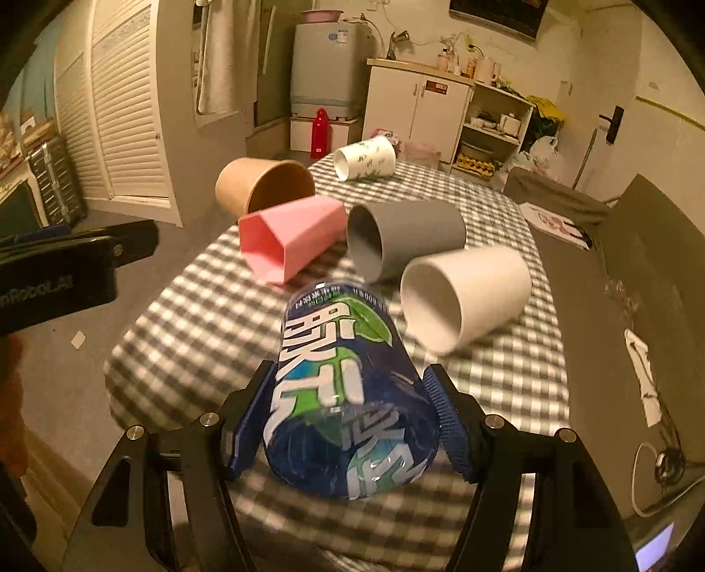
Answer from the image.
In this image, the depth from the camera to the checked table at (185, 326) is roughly 194 mm.
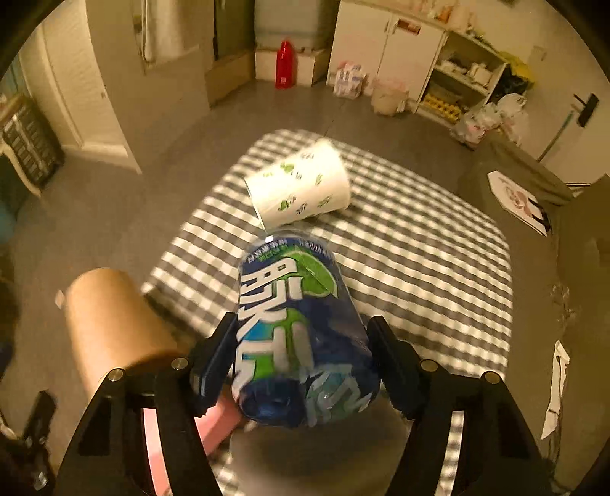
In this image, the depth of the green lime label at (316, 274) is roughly 113 mm.
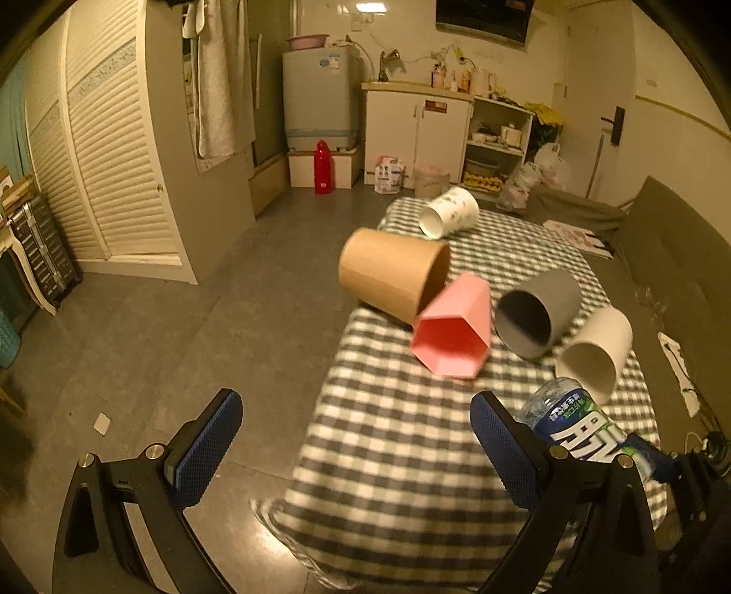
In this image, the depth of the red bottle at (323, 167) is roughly 1709 mm.
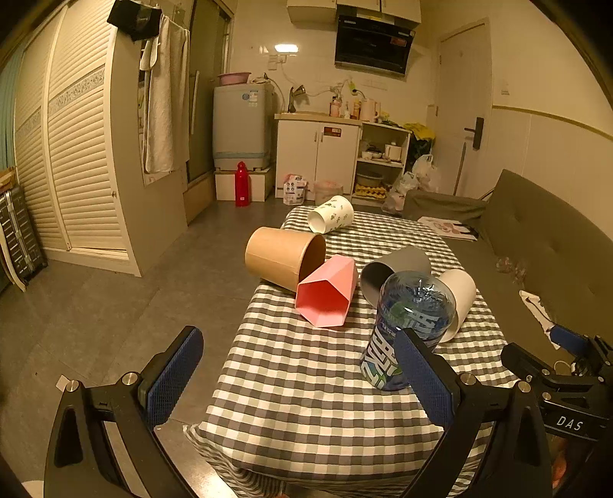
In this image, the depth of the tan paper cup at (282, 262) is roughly 288 mm.
